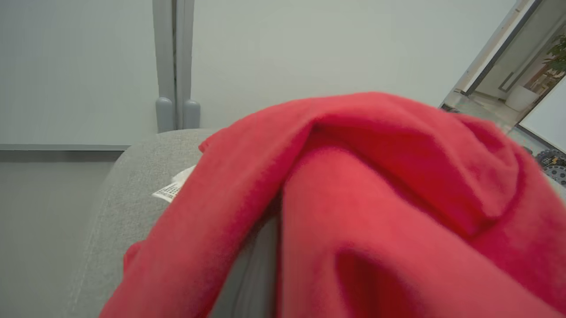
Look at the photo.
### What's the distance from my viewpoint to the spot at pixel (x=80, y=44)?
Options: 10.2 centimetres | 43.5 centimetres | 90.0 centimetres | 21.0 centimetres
43.5 centimetres

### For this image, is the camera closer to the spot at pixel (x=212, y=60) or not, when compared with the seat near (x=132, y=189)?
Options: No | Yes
No

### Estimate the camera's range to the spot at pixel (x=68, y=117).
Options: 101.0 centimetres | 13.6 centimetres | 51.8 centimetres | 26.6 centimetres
51.8 centimetres

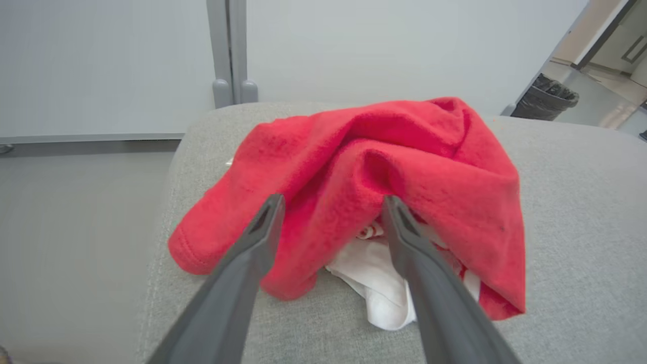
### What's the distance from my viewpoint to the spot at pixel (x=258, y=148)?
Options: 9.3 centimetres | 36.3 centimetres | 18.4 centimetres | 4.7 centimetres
18.4 centimetres

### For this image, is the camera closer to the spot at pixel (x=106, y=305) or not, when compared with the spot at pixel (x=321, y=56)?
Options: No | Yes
Yes

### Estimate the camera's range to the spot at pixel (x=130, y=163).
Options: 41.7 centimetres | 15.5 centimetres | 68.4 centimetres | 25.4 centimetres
68.4 centimetres

